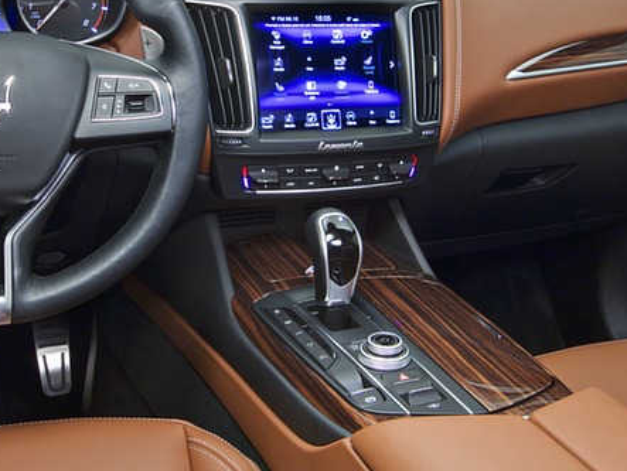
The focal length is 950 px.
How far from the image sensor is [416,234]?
2141 millimetres

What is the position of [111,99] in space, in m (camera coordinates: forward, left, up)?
(1.22, 0.26, 0.18)

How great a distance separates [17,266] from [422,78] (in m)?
0.87

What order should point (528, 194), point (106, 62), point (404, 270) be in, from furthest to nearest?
point (528, 194) > point (404, 270) > point (106, 62)

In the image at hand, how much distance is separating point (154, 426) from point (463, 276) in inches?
54.0

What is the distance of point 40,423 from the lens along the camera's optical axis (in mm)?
1280

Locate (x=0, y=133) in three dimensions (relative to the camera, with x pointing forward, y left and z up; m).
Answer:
(1.15, 0.39, 0.13)

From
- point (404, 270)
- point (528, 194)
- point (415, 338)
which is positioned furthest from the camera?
point (528, 194)

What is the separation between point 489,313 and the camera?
2.51 m

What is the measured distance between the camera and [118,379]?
2.00m

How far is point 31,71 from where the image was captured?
1.17 metres

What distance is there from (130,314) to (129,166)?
1.73ft

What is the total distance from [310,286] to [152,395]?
19.1 inches

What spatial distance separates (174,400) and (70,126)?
32.5 inches

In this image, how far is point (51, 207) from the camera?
1.22 meters

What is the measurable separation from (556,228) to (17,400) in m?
1.33

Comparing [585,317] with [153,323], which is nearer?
[153,323]

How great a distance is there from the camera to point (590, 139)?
2.10 m

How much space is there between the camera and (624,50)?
2055 millimetres

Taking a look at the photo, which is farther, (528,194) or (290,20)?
(528,194)

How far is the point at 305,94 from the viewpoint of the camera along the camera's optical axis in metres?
1.64

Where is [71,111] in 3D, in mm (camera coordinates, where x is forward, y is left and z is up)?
(1191, 307, 158)

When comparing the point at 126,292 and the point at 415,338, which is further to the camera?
the point at 126,292
